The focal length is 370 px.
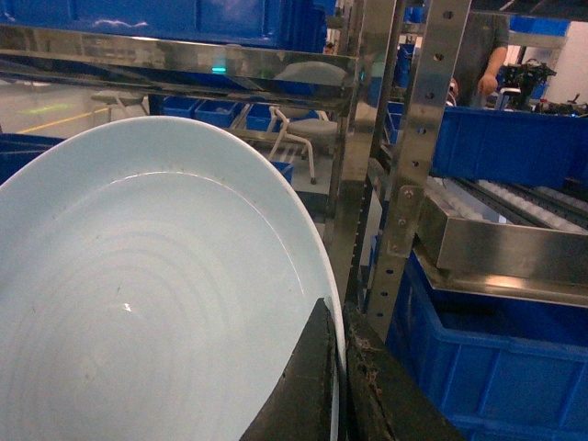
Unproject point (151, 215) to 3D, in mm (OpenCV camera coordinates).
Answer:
(-56, -5, 139)

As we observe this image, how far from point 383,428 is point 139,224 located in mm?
114

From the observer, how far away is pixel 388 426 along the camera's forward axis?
61 mm

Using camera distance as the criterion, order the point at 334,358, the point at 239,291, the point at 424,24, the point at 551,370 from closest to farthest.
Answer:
the point at 334,358, the point at 239,291, the point at 424,24, the point at 551,370

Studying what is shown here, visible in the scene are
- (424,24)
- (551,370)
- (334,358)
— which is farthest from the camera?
(551,370)

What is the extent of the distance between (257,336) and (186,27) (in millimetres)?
569

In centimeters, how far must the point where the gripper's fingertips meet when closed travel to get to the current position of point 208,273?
4.7

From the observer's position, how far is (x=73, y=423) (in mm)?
120

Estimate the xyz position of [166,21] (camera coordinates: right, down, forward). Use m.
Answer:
(-0.196, -0.308, 0.547)

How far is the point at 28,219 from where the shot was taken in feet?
0.467

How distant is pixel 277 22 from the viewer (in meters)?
0.540

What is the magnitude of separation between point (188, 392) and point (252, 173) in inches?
2.76

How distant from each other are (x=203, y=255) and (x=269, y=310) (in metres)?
0.033

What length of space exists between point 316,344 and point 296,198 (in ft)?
0.125

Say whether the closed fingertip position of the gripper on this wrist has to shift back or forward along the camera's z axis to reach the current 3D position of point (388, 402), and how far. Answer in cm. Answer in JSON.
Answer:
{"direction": "back", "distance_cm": 3.6}

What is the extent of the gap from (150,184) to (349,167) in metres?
0.445

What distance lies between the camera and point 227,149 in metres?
0.116

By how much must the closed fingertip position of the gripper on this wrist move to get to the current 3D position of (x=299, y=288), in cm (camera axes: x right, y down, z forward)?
(-0.9, -0.5, 0.5)

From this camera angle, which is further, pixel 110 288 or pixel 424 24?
pixel 424 24

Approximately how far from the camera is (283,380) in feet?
0.229

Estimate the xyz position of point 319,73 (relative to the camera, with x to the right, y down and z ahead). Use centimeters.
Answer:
(2.9, -21.6, 51.3)

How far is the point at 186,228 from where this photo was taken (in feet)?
0.435

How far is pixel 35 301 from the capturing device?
13.9 cm

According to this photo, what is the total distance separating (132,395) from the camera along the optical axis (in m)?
0.117

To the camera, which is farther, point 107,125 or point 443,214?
point 443,214

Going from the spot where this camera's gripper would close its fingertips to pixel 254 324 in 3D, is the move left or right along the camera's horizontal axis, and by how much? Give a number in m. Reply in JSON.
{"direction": "left", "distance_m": 0.022}

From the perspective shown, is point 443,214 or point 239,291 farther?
point 443,214
